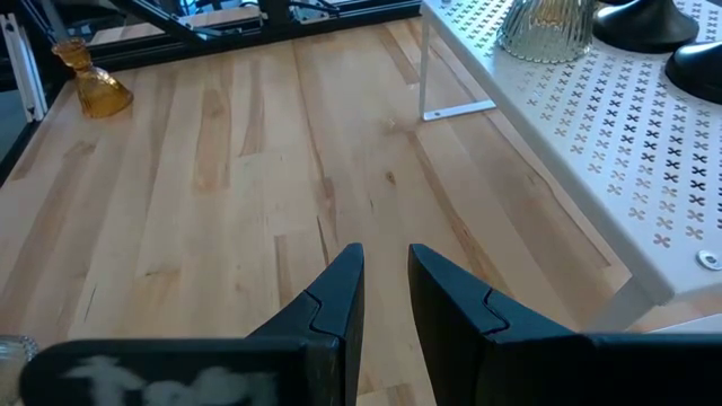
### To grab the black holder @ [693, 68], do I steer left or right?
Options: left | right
right

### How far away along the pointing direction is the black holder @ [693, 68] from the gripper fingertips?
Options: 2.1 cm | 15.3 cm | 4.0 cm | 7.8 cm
15.3 cm

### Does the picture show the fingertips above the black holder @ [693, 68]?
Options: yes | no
no

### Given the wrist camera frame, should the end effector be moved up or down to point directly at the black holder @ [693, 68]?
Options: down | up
up

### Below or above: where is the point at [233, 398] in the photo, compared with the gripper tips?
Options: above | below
below

